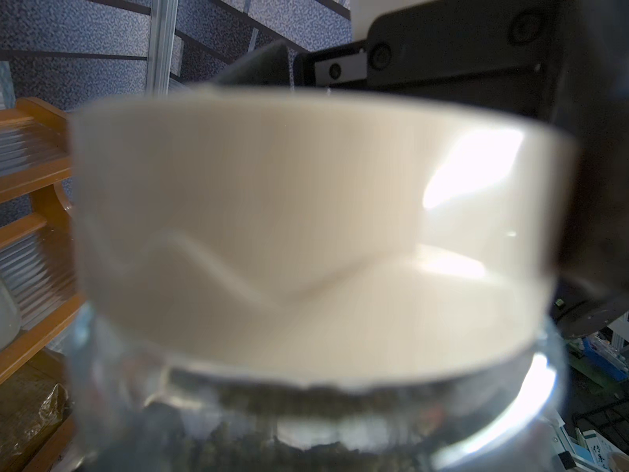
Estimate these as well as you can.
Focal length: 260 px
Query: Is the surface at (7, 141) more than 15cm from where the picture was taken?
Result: Yes.
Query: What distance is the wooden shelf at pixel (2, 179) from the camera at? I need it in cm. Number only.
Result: 20.8
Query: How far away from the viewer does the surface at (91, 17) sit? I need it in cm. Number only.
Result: 42.5
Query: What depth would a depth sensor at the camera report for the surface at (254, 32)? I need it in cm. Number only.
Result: 54.0
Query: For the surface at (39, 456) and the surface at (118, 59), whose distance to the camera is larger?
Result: surface at (118, 59)
